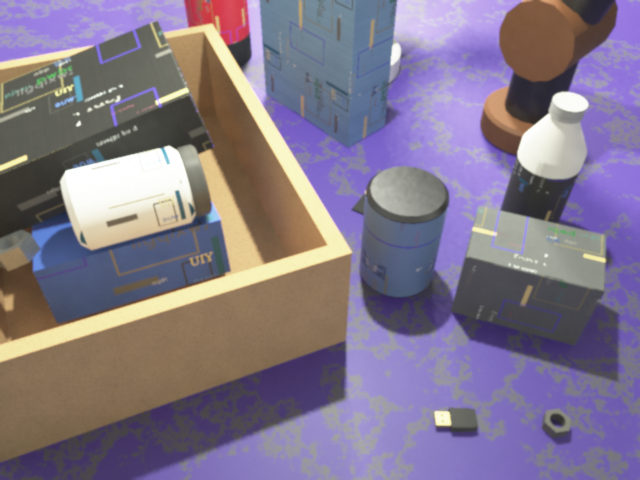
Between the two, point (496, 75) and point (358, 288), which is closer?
point (358, 288)

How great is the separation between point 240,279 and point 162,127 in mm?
176

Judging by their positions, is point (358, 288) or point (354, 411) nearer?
point (354, 411)

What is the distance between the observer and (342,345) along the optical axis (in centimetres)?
54.1

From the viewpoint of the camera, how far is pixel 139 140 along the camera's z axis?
527mm

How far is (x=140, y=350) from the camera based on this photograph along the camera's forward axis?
43.8 cm

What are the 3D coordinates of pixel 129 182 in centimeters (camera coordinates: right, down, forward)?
(-15.5, -4.7, 48.1)

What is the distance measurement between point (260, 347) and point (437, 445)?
0.164 metres

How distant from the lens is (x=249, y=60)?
2.896 feet

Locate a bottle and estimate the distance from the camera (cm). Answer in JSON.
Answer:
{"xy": [548, 162], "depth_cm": 54.5}

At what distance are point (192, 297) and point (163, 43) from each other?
29.3 centimetres

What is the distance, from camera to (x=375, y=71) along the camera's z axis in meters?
0.691

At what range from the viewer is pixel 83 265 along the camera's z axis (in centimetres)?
51.0

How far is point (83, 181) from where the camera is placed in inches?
18.74

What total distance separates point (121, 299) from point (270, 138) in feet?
0.665

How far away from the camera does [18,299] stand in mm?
571

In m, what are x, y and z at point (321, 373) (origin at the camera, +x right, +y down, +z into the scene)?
(0.001, 0.117, 0.521)

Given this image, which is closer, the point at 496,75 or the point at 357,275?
the point at 357,275
